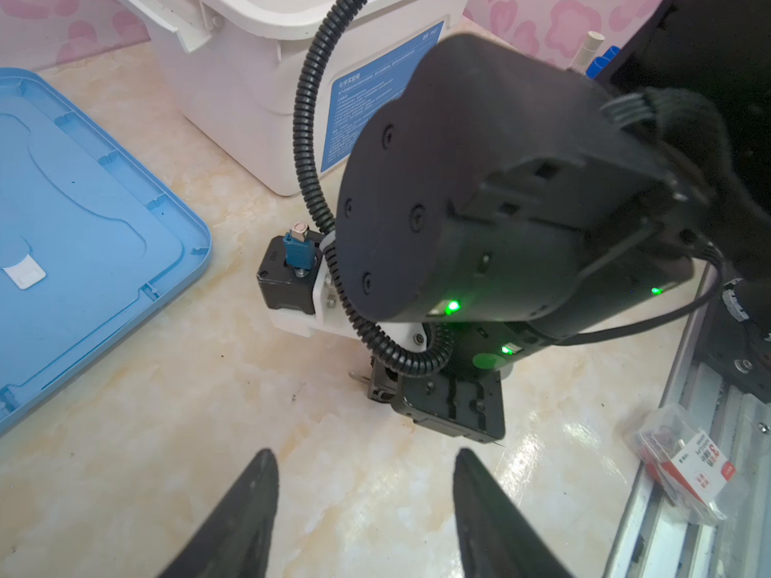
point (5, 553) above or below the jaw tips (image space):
below
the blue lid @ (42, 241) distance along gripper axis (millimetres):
210
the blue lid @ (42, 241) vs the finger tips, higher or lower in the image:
higher
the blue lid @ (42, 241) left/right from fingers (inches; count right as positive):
-10
